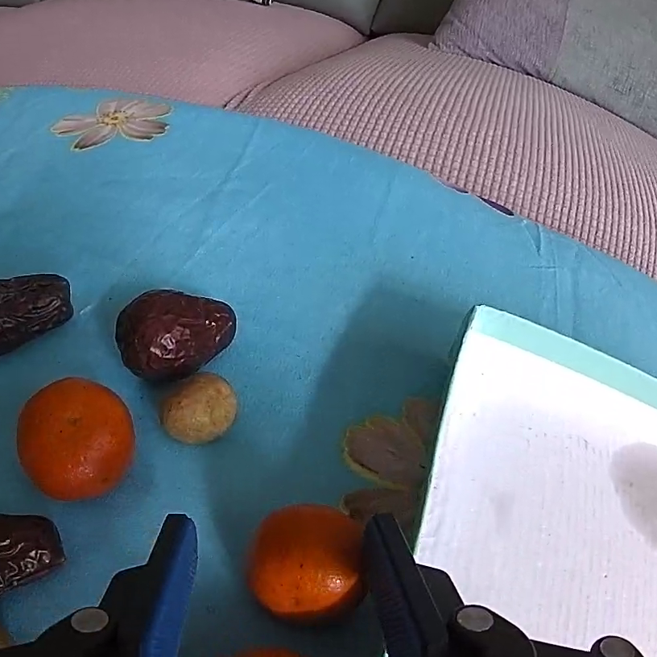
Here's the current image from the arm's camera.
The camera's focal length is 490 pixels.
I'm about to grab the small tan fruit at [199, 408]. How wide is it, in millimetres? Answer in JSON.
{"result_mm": 25}
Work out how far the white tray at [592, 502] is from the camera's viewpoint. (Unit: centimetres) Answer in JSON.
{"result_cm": 15.7}
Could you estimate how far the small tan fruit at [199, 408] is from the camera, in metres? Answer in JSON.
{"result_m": 0.155}
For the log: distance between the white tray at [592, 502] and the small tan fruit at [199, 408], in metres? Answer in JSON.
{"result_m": 0.149}
